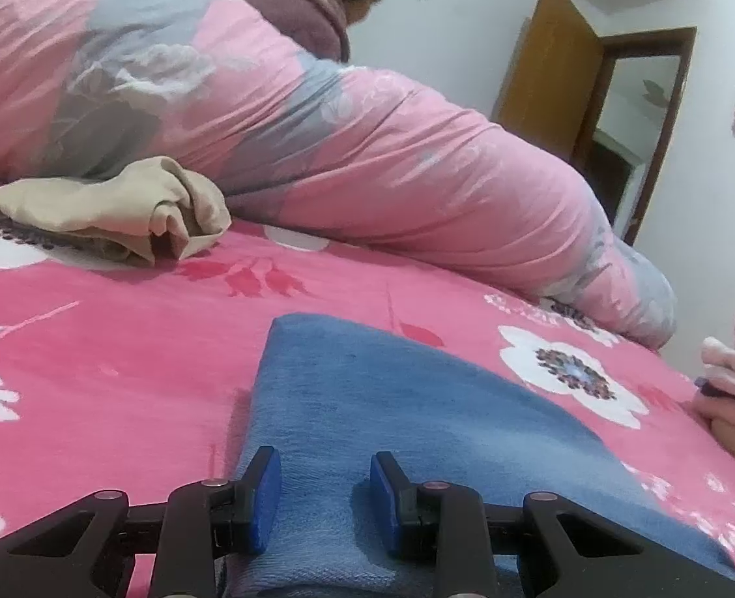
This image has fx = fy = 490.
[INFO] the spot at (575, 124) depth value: 2700 millimetres
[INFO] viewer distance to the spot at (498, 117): 2441 millimetres
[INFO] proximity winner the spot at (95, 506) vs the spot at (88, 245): the spot at (95, 506)
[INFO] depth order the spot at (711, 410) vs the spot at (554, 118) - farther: the spot at (554, 118)
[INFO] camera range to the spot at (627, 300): 1009 millimetres
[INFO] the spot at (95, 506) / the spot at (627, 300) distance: 1136 millimetres
